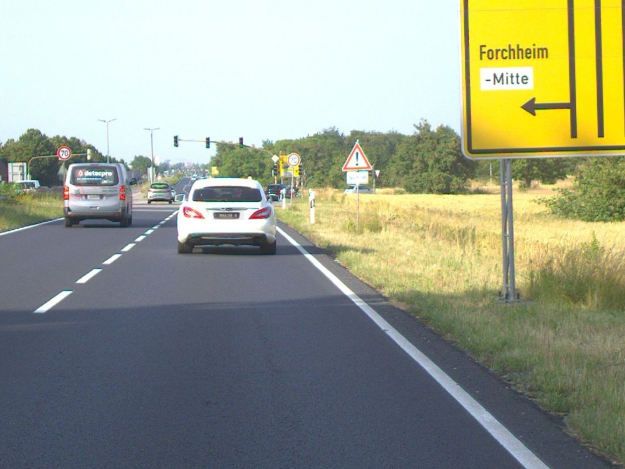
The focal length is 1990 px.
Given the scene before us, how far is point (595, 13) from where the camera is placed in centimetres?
2382

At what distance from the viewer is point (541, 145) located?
78.3ft

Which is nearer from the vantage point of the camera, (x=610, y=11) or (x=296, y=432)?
(x=296, y=432)

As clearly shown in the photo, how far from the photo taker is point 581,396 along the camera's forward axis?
1361 centimetres

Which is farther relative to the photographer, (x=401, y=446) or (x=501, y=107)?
(x=501, y=107)

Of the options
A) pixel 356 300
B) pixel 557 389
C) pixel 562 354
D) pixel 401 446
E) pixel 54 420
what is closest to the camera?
pixel 401 446

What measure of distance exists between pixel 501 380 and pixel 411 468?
14.3 ft

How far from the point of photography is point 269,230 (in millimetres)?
36008

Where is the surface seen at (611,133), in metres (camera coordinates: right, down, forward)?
(3.57, -1.20, 23.88)

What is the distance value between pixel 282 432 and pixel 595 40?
13200 mm

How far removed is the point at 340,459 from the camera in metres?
10.7

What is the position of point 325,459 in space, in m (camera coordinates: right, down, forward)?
(0.07, 1.19, 10.63)

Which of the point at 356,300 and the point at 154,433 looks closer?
the point at 154,433

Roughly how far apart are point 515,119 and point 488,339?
7031 mm

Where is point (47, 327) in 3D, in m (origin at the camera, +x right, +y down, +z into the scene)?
(-2.55, 0.89, 19.14)

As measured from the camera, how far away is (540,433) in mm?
11599

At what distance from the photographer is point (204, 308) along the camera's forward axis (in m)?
21.8

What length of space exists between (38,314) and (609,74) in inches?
299

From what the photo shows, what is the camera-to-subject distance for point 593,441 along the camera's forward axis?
11.6m

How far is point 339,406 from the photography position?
42.3ft

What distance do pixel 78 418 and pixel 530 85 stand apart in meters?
12.8

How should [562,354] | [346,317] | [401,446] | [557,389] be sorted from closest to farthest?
1. [401,446]
2. [557,389]
3. [562,354]
4. [346,317]

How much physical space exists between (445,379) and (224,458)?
4159 mm
